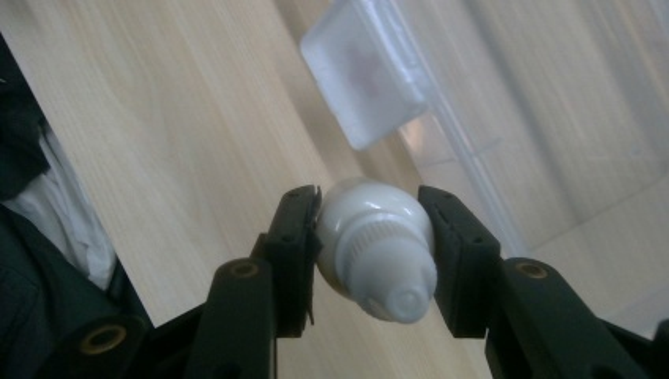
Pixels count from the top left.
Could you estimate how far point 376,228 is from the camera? Approximately 0.078 metres
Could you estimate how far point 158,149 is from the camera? Approximately 0.238 metres
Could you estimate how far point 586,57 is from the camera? Approximately 0.247 metres
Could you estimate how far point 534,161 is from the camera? Approximately 0.248 metres
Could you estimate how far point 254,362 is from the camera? Approximately 0.048 metres
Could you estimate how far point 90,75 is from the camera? Approximately 0.236 metres
